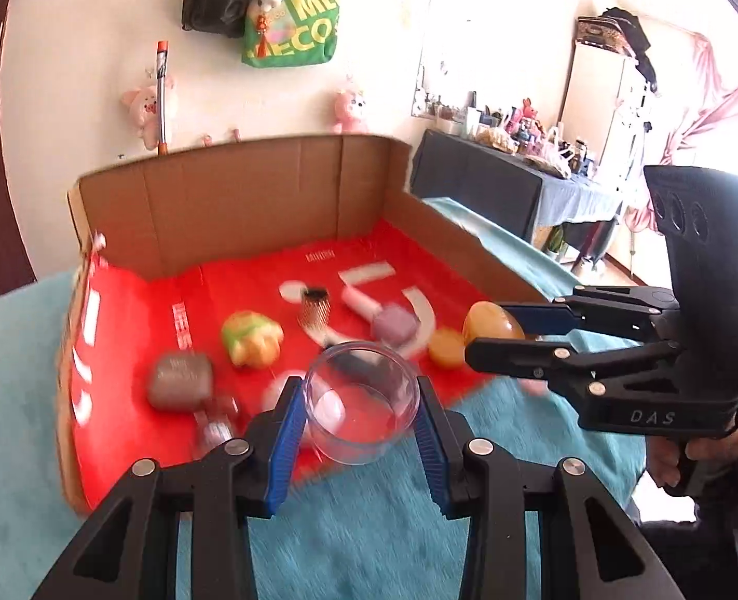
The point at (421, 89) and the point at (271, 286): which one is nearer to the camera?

The point at (271, 286).

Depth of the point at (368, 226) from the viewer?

About 0.413m.

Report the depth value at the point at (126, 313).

About 0.224m.

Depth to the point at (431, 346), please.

About 0.257m.

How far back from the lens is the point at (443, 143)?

About 1.284m.

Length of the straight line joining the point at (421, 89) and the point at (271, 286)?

About 1.358m.

